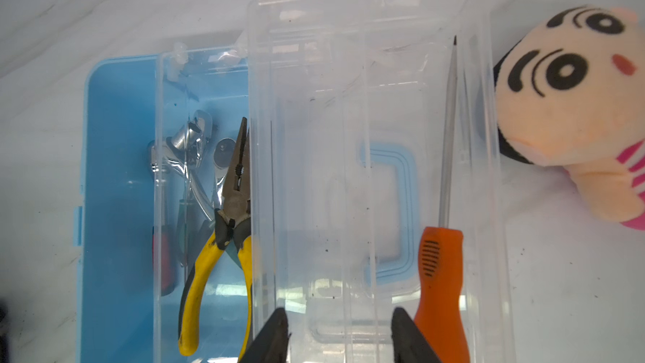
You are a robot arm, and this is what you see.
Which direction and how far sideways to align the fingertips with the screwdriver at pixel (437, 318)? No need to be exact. right 5 cm
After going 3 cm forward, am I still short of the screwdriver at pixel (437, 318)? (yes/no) no
